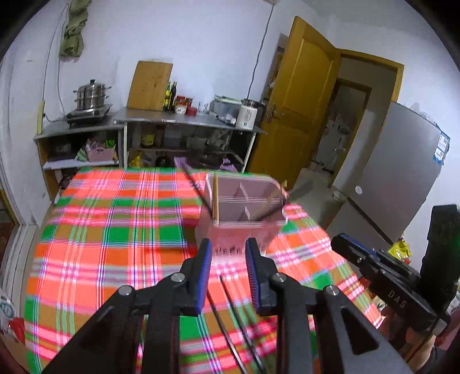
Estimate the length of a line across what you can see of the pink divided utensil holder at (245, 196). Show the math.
Physical size ≈ 15.4 cm
Opposite edges: (239, 254), (244, 175)
Size in the image = √((244 - 239)² + (254 - 175)²) = 79 px
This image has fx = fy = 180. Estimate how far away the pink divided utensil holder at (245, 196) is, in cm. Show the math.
Distance = focal length × physical size / size in the image = 180 × 15.4 / 79 = 35.1 cm
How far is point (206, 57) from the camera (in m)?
1.202
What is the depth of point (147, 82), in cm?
112.1
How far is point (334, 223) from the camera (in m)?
1.117
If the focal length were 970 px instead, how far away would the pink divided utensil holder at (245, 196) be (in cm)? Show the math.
Distance = focal length × physical size / size in the image = 970 × 15.4 / 79 = 189.1 cm
